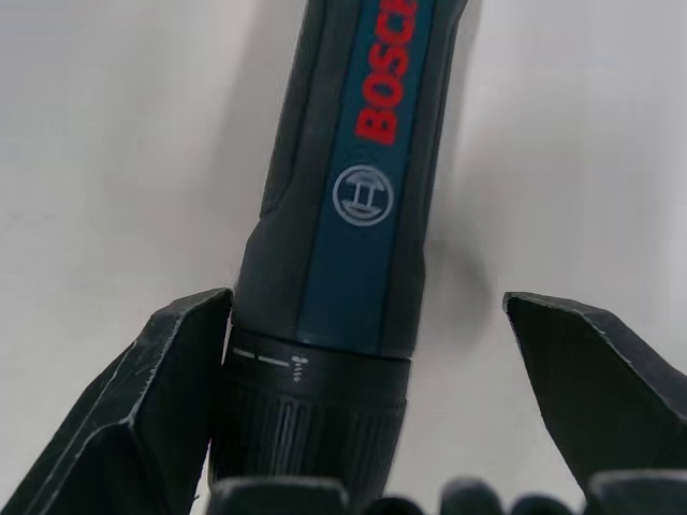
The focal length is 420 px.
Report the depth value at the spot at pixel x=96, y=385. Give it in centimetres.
The spot at pixel x=96, y=385 sits about 6.1cm away.
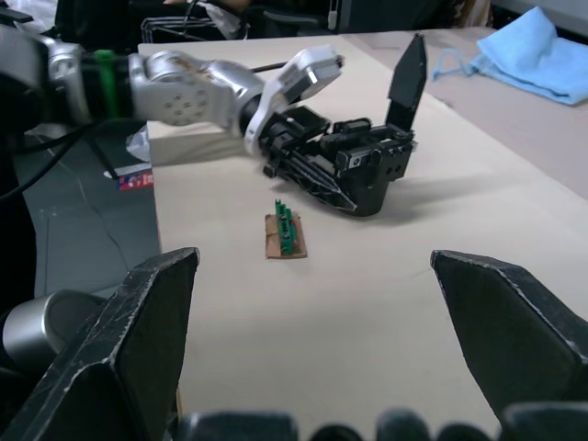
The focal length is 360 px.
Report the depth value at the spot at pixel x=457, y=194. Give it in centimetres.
The spot at pixel x=457, y=194 sits about 33.4cm away.
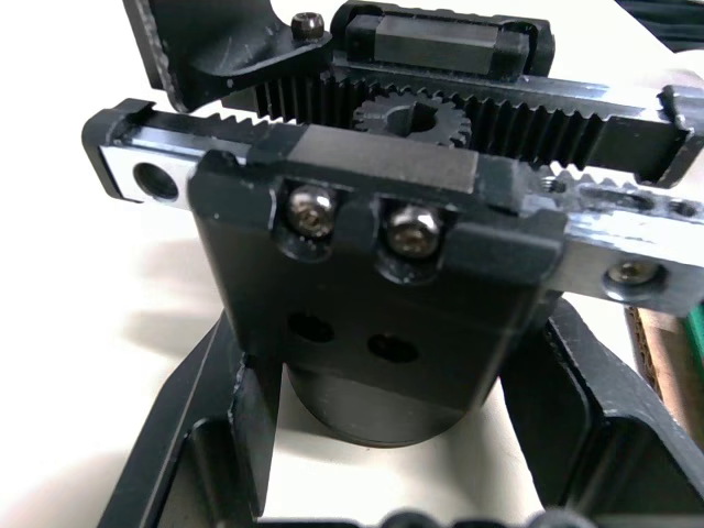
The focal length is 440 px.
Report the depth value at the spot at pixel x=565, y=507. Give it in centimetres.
The spot at pixel x=565, y=507 sits about 6.6cm away.
